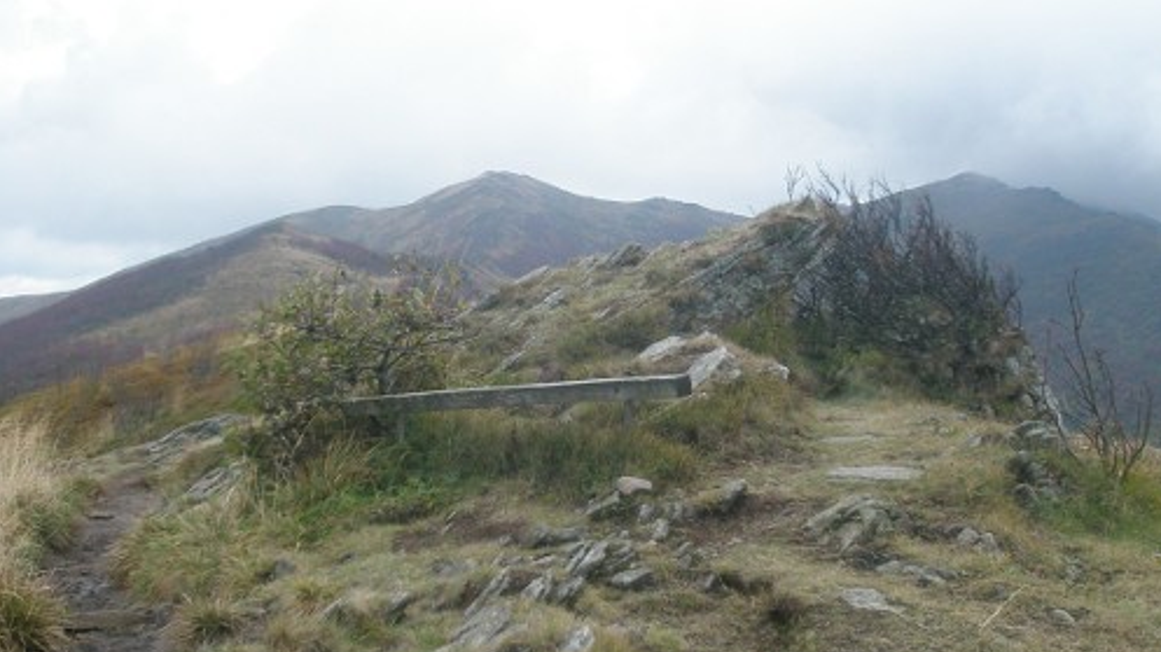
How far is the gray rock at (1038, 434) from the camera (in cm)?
735.2
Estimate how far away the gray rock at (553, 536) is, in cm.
662.5
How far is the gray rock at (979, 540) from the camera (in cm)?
579.1
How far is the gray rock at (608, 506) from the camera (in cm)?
703.9
